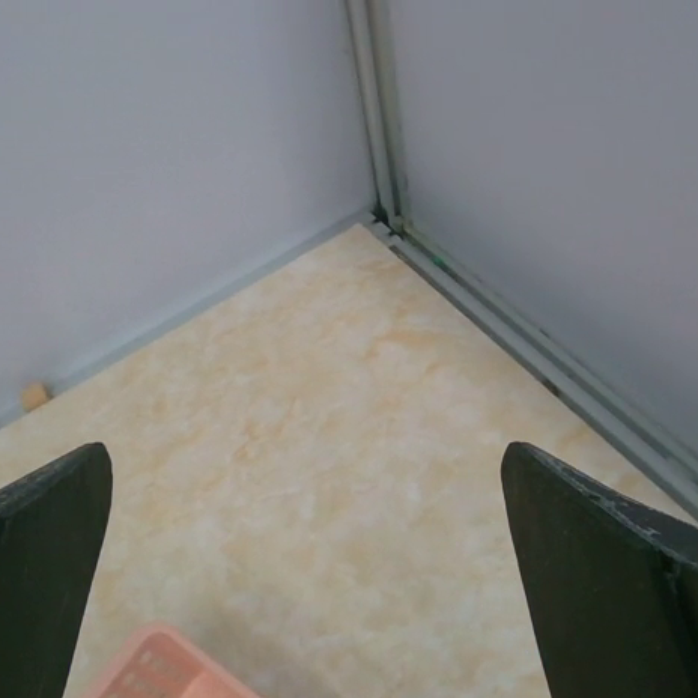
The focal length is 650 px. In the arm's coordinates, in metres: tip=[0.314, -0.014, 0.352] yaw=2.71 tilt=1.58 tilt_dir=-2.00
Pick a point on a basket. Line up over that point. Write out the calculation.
Basket: at (161, 683)
Spot straight below the gripper: below the image
Offset right in the image ≈ -0.167 m
Offset up in the image ≈ 0.035 m
Image right, in the arm's axes = (cos(yaw), sin(yaw)) = (cos(2.71), sin(2.71)) = (-0.908, 0.418)
Image up, in the arm's axes = (-sin(yaw), cos(yaw)) = (-0.418, -0.908)
Move = offset right × image right + offset up × image up = -0.167 × (-0.908, 0.418) + 0.035 × (-0.418, -0.908) = (0.137, -0.102) m
Target = tip + move = (0.314, -0.014) + (0.137, -0.102) = (0.451, -0.116) m
Distance to move = √(0.137² + (-0.102)²) = 0.171 m
Lined up before moving (within 0.02 m)? 0.171 ≥ 0.02, so no
